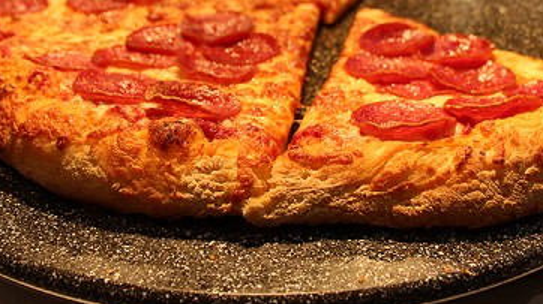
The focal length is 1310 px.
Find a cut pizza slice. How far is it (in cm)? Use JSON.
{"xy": [470, 131], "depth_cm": 68.0}
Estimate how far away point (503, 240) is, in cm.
61.9
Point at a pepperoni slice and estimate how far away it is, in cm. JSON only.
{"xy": [402, 120], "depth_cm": 68.6}
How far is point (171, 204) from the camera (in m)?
0.64
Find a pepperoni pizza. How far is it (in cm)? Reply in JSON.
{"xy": [234, 104], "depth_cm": 71.4}
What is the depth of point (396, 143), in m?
0.66
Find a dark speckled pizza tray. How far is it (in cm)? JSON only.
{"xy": [233, 244], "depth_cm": 62.8}
